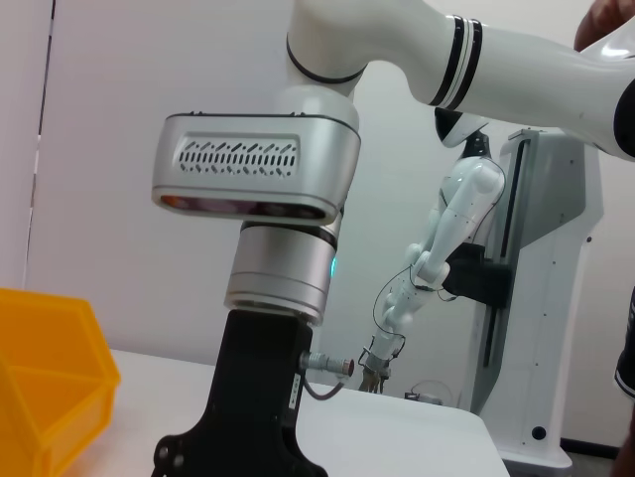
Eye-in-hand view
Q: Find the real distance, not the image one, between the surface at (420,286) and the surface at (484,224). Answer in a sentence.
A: Measured in 3D, the distance from the surface at (420,286) to the surface at (484,224) is 0.34 m.
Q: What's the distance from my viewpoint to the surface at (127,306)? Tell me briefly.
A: The surface at (127,306) is at a depth of 0.81 m.
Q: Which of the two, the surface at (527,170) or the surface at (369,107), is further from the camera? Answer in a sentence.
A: Between the surface at (527,170) and the surface at (369,107), the greater distance from the camera belongs to the surface at (369,107).
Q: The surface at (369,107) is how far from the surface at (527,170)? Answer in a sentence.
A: A straight line from the surface at (527,170) to the surface at (369,107) would be 0.86 m long.
